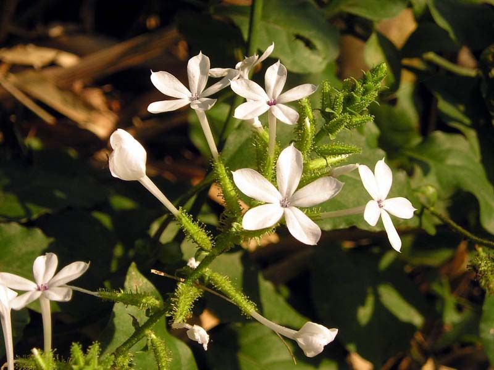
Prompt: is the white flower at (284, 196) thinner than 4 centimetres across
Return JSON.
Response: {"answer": true}

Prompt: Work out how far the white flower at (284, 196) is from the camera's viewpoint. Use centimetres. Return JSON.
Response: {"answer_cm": 14.7}

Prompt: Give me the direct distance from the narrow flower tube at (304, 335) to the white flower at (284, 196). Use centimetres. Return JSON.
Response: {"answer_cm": 2.5}

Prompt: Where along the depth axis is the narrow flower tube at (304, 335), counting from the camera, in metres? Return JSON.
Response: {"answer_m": 0.150}

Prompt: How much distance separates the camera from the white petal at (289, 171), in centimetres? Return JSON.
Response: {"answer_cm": 14.7}

